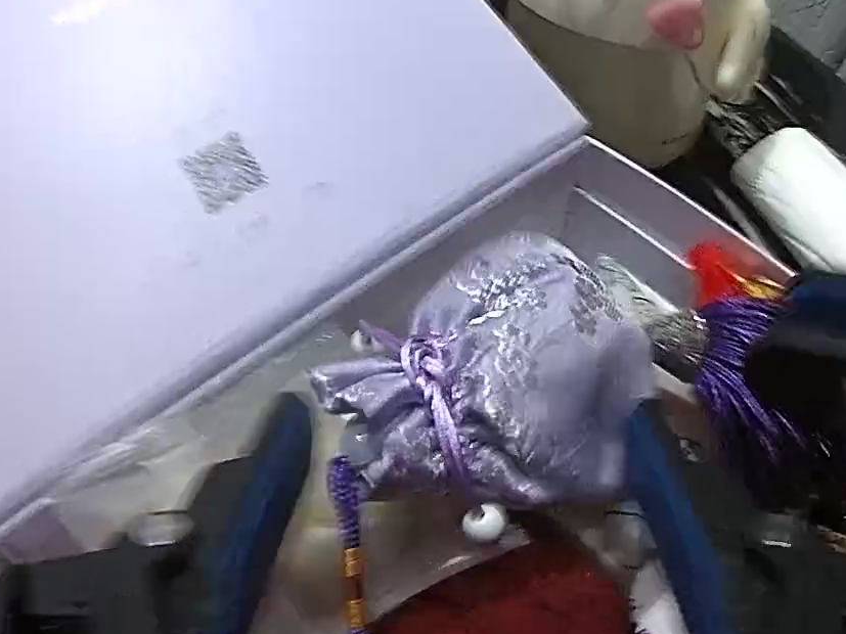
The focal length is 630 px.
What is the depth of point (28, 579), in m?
0.063
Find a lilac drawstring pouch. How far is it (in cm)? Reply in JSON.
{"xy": [507, 392], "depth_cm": 11.3}
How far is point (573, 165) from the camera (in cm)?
20.9
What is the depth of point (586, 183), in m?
0.216
